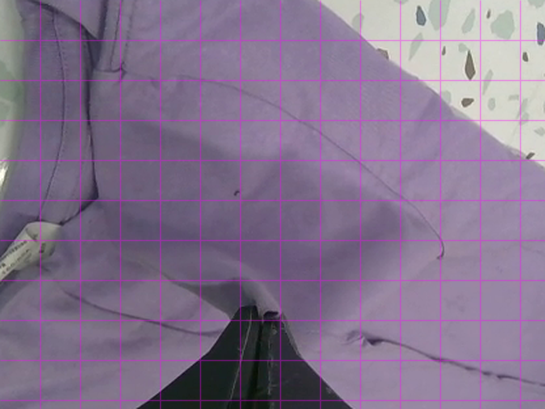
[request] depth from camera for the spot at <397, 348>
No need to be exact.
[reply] 38 centimeters from the camera.
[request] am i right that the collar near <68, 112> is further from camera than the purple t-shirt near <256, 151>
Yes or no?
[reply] No
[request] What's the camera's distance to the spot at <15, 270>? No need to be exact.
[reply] I'd say 22 centimeters.
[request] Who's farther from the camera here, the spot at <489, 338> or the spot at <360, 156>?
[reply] It would be the spot at <489, 338>.
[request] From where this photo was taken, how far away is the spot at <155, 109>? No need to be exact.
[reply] Estimated at 22 centimeters.
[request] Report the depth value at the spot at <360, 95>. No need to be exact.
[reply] It's about 28 centimeters away.
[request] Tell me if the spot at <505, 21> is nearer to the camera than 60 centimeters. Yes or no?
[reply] Yes
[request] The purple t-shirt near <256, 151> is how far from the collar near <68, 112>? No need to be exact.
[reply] I'd say 9 centimeters.
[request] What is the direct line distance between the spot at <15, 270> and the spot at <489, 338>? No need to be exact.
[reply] 39 centimeters
